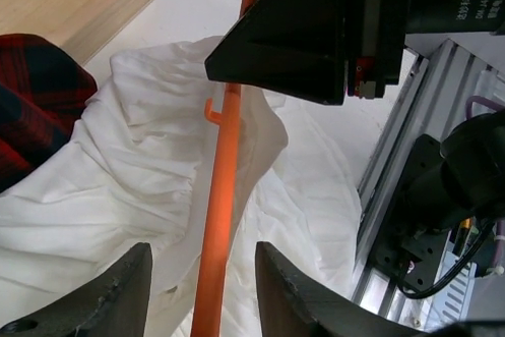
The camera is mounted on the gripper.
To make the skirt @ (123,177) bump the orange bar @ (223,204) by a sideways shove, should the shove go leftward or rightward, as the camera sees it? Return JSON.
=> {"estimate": "rightward"}
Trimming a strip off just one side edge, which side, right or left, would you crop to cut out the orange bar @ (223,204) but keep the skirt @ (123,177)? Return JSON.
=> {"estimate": "right"}
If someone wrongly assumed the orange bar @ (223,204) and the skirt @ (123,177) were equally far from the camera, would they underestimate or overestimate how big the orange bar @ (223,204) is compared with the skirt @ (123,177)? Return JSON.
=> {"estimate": "overestimate"}
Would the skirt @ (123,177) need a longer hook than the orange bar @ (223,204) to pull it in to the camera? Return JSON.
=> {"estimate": "yes"}
